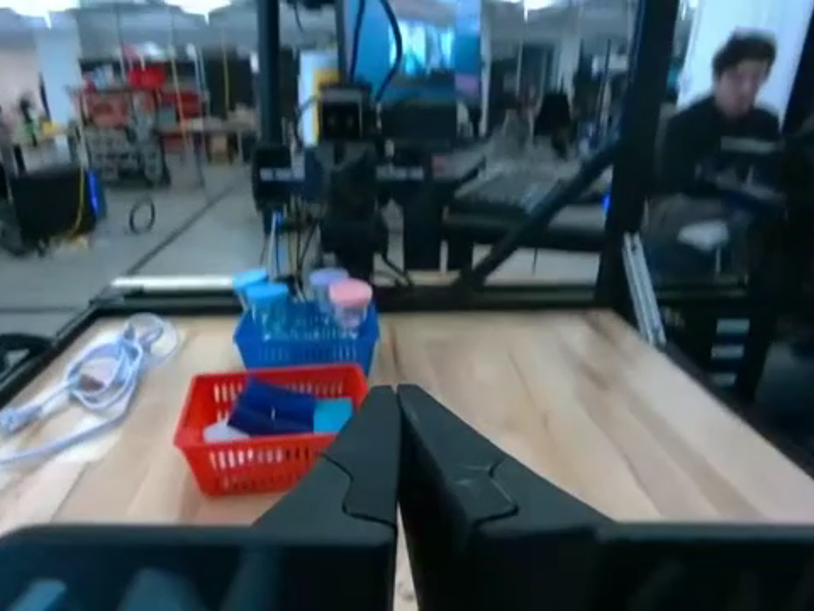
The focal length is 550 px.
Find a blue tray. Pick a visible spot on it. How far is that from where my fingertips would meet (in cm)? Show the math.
Where the fingertips would meet: at (396, 406), depth ≈ 11.0 cm
Blue tray: at (316, 345), depth ≈ 55.7 cm
Forward = object depth - fingertip depth = 55.7 - 11.0 = 44.7 cm
Right of the fingertips ≈ -4.0 cm
Down from the fingertips ≈ 1.6 cm
Distance = sqrt(forward^2 + right^2 + down^2) = sqrt(44.7^2 + (-4.0)^2 + 1.6^2) = 44.9 cm
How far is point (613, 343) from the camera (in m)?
0.659
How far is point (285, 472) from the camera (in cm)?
42.0
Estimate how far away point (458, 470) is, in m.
0.069
